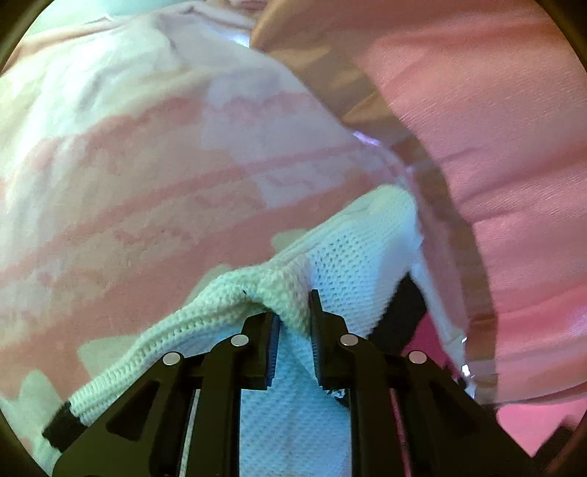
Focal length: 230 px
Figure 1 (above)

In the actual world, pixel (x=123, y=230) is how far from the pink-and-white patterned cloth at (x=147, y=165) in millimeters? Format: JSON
{"answer_mm": 47}
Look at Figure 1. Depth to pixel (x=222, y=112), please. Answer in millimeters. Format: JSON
{"answer_mm": 161}
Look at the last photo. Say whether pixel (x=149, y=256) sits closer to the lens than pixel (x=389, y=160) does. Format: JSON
{"answer": true}
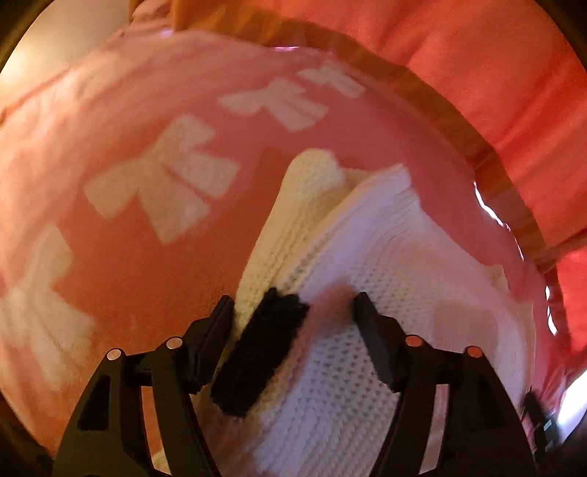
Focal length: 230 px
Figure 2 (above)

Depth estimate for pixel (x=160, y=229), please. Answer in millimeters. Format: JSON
{"answer_mm": 122}
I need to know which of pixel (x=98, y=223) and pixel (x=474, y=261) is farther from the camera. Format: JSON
{"answer": "pixel (x=474, y=261)"}
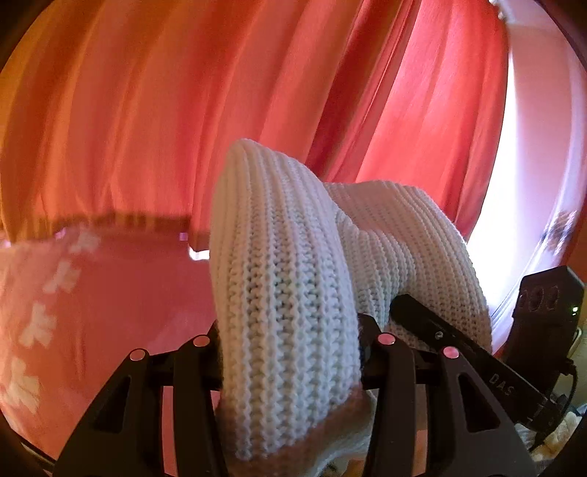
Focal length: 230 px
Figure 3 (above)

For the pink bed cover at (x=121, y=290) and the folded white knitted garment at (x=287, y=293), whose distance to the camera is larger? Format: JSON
{"answer": "pink bed cover"}
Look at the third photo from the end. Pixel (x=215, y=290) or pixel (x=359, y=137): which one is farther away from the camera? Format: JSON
{"answer": "pixel (x=359, y=137)"}
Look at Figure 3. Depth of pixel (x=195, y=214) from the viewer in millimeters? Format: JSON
{"answer_mm": 522}
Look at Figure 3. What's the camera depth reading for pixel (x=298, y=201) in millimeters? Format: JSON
{"answer_mm": 106}
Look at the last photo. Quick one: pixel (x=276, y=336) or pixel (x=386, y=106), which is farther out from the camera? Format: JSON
{"answer": "pixel (x=386, y=106)"}
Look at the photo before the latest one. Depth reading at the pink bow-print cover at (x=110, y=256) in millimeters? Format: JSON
{"answer_mm": 104}
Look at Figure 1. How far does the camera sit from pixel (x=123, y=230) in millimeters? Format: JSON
{"answer_mm": 102}
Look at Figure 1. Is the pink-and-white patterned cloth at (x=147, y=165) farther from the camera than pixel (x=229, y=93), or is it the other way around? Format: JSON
{"answer": "pixel (x=229, y=93)"}
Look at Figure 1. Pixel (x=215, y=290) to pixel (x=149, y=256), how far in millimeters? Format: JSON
{"answer_mm": 44}
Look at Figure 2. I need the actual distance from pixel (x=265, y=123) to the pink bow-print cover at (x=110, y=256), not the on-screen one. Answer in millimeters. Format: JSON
{"answer_mm": 166}
